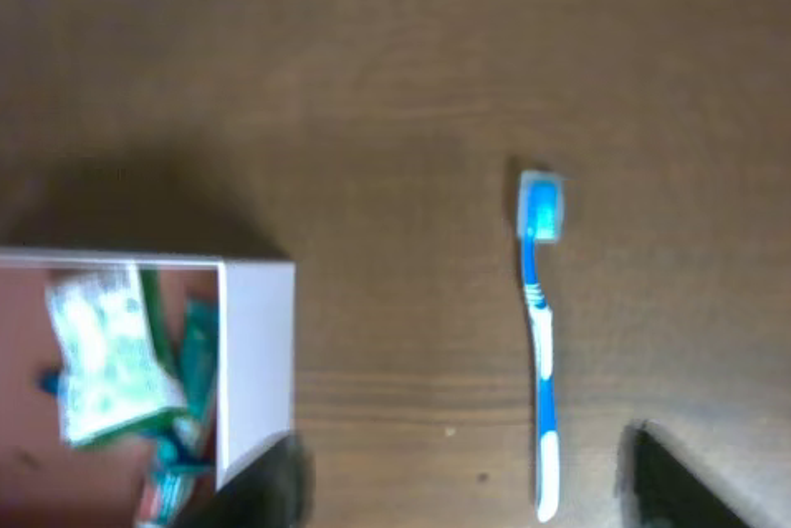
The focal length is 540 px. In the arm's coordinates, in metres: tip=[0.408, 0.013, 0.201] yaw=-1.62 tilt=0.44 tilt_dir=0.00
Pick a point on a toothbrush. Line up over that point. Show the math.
Toothbrush: at (538, 184)
Where the gripper would land: (454, 330)
Error right in the picture ≈ 0.046 m
Error up in the picture ≈ 0.081 m
Picture right, in the arm's axes = (cos(yaw), sin(yaw)) = (cos(-1.62), sin(-1.62)) = (-0.049, -0.999)
Picture up, in the arm's axes = (-sin(yaw), cos(yaw)) = (0.999, -0.049)
Move = error right × picture right + error up × picture up = 0.046 × (-0.049, -0.999) + 0.081 × (0.999, -0.049) = (0.079, -0.050) m
Goal = tip + move = (0.408, 0.013) + (0.079, -0.050) = (0.487, -0.037) m
Length of the move = √(0.079² + (-0.050)²) = 0.093 m
Already lined up (within 0.02 m)? 0.093 ≥ 0.02, so no
